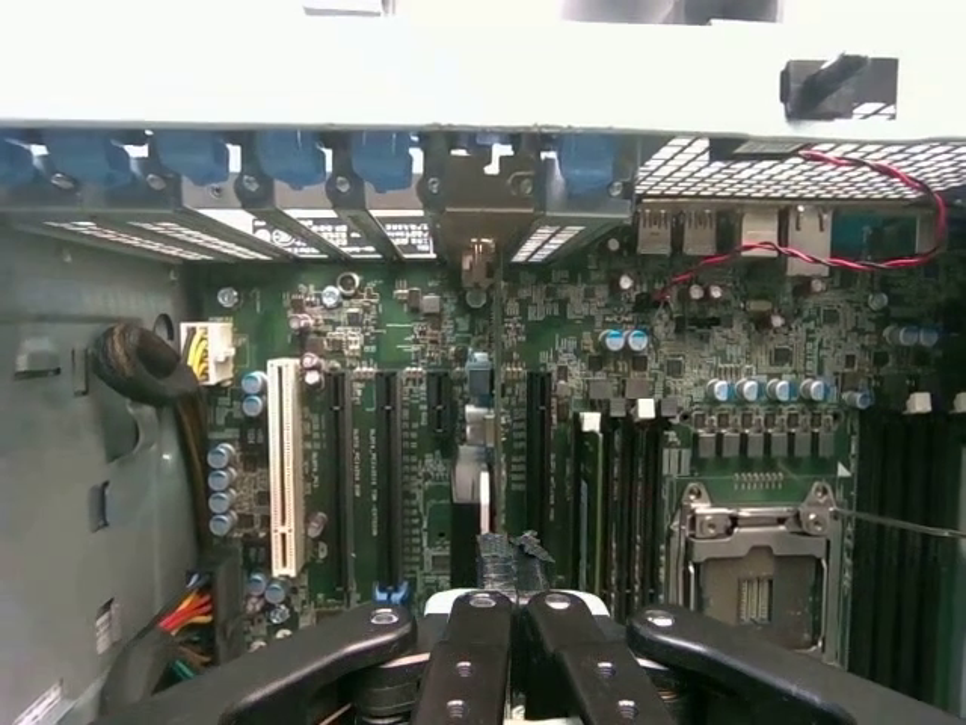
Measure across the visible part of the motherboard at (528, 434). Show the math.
True size ≈ 27.2 cm
Endpoints: (209, 427), (857, 443)
Size in pixels = sqrt((857 - 209)^2 + (443 - 427)^2) = 648 px
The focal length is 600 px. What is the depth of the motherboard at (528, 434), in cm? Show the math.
Depth = focal length * true size / size in pixels = 600 * 27.2 / 648 = 25.2 cm
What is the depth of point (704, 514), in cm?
24.8
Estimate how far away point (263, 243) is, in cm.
19.1
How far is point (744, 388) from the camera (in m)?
0.242
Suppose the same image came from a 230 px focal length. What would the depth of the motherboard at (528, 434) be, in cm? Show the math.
Depth = focal length * true size / size in pixels = 230 * 27.2 / 648 = 9.7 cm
